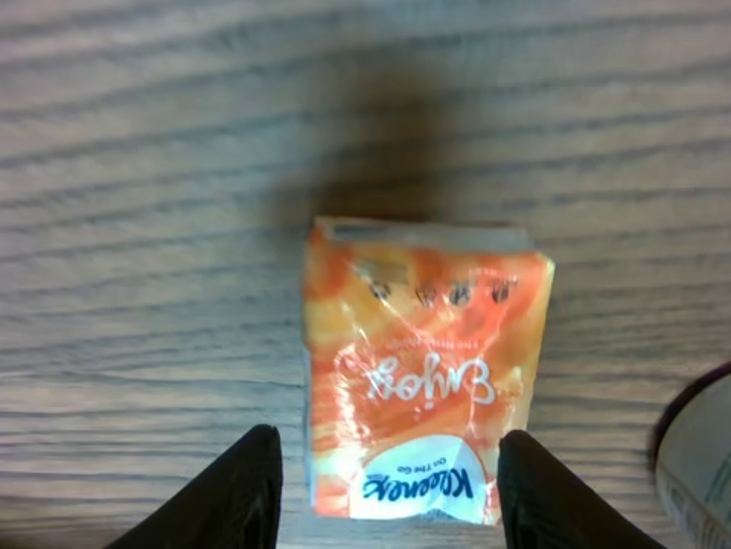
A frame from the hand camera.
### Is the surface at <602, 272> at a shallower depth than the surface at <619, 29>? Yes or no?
no

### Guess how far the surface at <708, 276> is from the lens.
12.7 cm

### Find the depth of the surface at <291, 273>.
12.9 cm

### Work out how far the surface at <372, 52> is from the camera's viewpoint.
11.0 cm

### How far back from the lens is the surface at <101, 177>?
12.1 cm

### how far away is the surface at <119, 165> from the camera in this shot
12.0 cm

